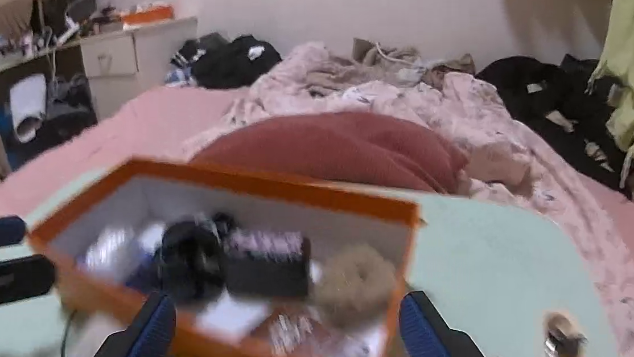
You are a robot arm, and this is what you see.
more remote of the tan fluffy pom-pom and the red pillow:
red pillow
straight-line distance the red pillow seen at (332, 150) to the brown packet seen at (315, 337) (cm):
23.6
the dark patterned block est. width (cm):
5.7
